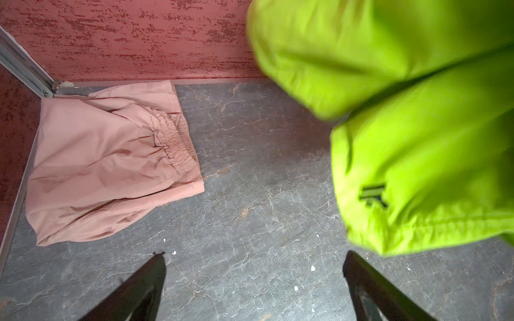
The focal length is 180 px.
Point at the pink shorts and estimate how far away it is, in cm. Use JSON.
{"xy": [111, 166], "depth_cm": 32.2}
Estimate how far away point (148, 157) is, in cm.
34.0
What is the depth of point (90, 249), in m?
0.316
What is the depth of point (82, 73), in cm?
45.4
